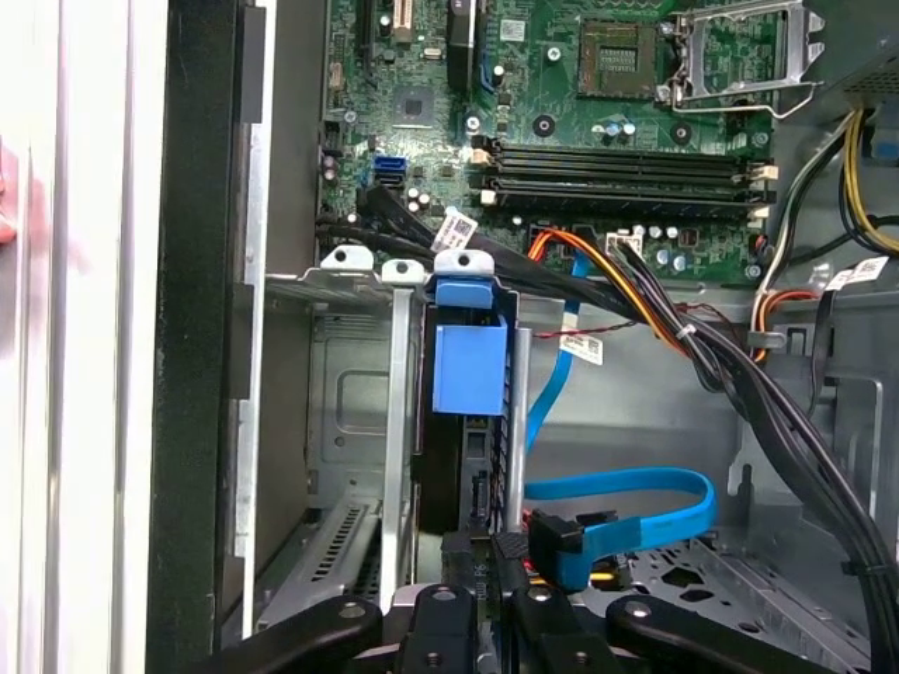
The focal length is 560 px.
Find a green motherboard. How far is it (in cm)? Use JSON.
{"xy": [585, 63], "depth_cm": 30.2}
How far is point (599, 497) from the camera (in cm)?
32.7
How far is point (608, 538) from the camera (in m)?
0.159
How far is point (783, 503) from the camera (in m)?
0.264
